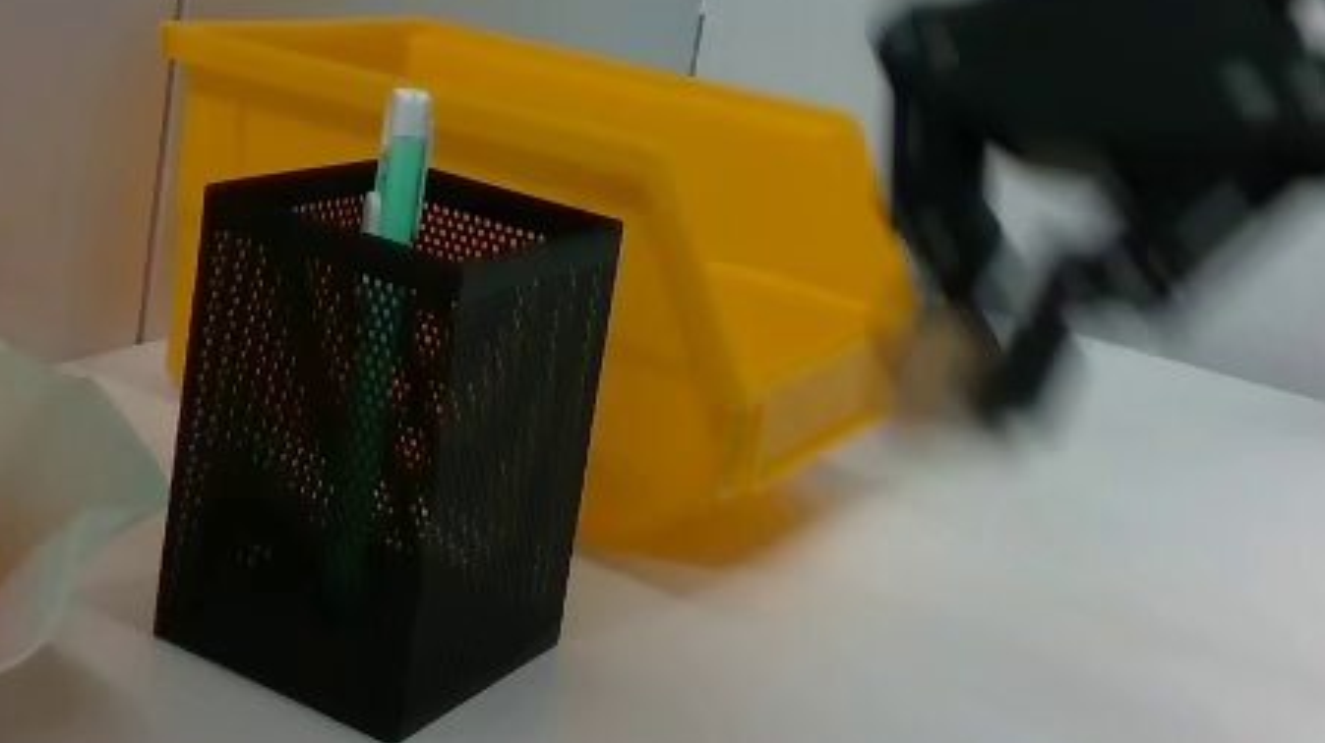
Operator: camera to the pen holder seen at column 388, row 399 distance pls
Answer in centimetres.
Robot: 38.4
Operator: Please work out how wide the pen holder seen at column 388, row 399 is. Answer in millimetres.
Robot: 97
